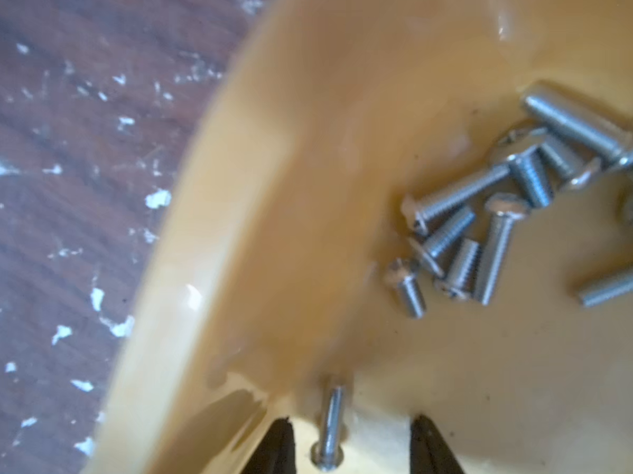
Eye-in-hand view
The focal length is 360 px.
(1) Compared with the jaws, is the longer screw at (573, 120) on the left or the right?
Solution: From what I can see, right.
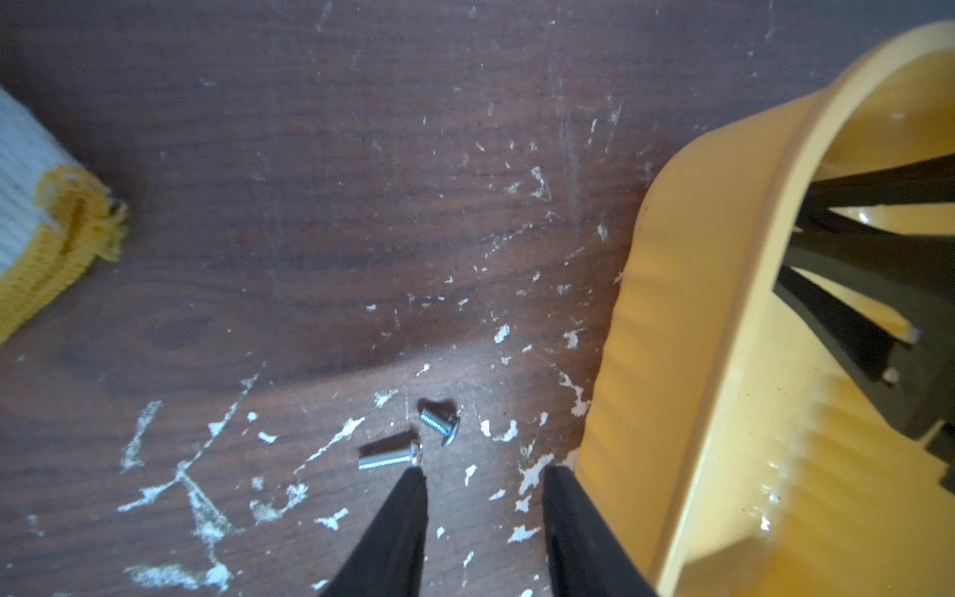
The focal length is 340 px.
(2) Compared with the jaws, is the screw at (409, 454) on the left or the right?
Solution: From what I can see, left.
